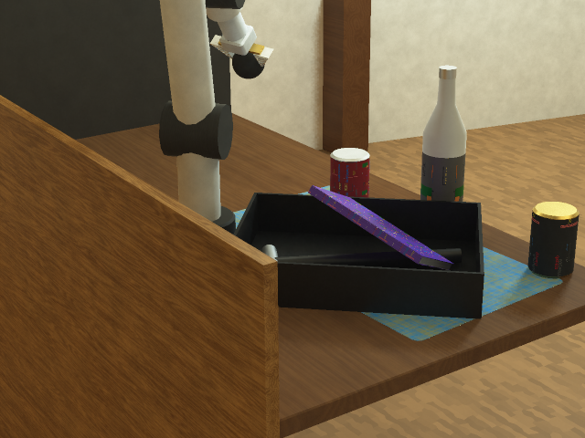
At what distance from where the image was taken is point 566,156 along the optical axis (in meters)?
4.396

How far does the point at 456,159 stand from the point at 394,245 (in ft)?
0.922

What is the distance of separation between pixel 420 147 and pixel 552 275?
278.0 cm

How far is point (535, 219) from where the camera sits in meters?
1.759

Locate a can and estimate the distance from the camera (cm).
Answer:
(553, 239), 174.5 cm

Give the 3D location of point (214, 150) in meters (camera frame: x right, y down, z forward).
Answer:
(-0.133, -0.117, 1.847)

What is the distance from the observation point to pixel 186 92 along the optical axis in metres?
1.810

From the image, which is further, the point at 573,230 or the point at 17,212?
the point at 17,212

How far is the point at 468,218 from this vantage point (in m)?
1.898

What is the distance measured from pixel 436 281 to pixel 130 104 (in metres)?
1.148

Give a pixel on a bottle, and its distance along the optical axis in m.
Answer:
[444, 145], 1.873 m

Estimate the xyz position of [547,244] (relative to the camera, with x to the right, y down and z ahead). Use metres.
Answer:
(0.412, 0.041, 1.751)

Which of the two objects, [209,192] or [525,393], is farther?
[525,393]

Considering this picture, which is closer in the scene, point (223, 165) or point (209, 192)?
point (209, 192)

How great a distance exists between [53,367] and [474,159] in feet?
8.813

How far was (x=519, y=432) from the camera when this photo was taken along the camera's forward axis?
253.0 centimetres

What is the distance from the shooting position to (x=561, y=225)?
1.736 meters

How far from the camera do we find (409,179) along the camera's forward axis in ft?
13.630

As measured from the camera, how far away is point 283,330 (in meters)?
1.612
